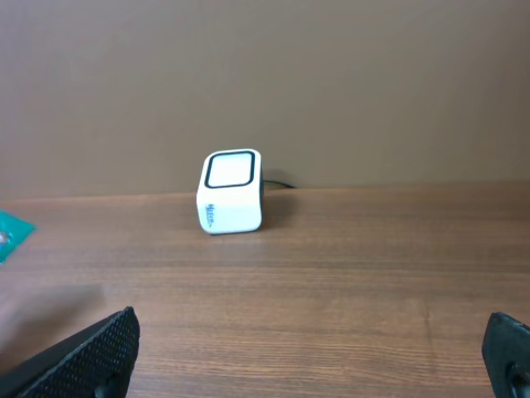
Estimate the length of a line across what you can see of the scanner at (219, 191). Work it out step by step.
Physical size ≈ 9.4 cm
Edge pixels: (197, 191), (262, 191)
Size in pixels = 262 - 197 = 65 px
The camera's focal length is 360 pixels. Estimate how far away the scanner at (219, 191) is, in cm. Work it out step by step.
Distance = focal length × physical size / size in pixels = 360 × 9.4 / 65 = 52.1 cm
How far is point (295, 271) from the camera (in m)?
0.43
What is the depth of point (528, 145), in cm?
57.3
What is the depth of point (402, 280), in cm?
39.7
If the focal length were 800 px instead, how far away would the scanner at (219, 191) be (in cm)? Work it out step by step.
Distance = focal length × physical size / size in pixels = 800 × 9.4 / 65 = 115.7 cm
